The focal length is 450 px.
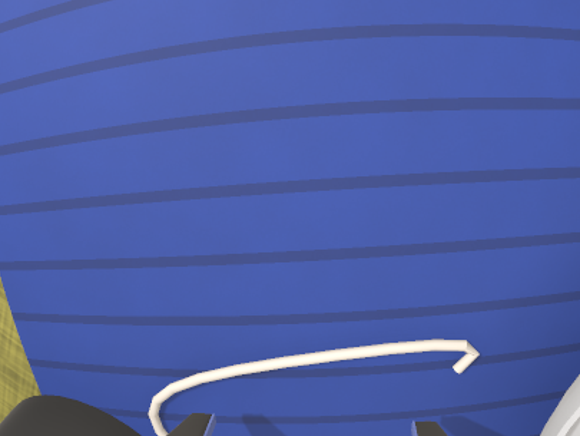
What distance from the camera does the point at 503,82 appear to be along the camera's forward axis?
0.118m

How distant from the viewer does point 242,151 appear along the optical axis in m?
0.132

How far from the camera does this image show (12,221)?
148mm

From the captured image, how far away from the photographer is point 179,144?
5.27 inches

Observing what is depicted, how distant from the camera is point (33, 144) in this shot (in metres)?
0.139

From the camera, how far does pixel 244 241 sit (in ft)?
0.459

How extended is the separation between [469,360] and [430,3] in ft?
0.374

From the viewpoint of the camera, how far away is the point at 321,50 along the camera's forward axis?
4.81 inches

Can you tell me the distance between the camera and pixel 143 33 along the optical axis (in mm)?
126

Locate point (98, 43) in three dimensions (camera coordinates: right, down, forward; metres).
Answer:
(-0.061, -0.054, 0.128)

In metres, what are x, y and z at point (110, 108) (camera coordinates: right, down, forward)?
(-0.057, -0.034, 0.133)

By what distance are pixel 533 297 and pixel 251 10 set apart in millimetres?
127

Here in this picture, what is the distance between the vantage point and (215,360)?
0.153 metres

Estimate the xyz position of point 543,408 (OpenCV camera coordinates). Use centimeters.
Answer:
(9.7, 7.5, 14.6)

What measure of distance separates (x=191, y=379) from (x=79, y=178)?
79 mm
